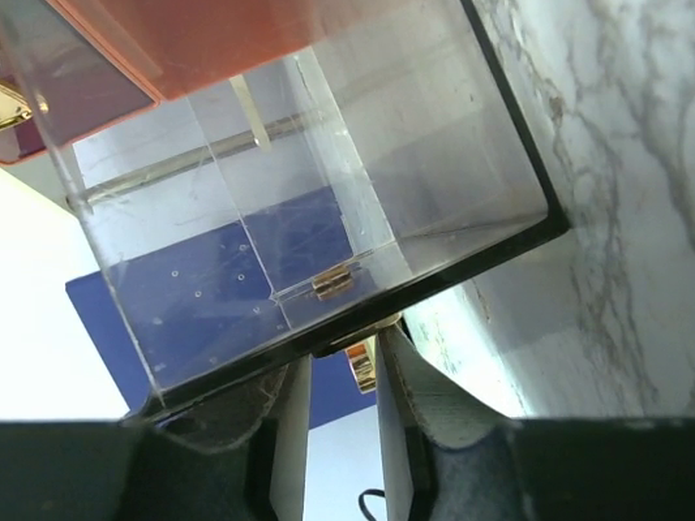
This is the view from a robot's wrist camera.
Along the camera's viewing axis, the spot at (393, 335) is 5 inches out.
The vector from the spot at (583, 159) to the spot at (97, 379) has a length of 32 inches.
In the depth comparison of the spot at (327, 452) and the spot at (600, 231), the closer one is the spot at (600, 231).
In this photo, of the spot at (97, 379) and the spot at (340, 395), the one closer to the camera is the spot at (340, 395).
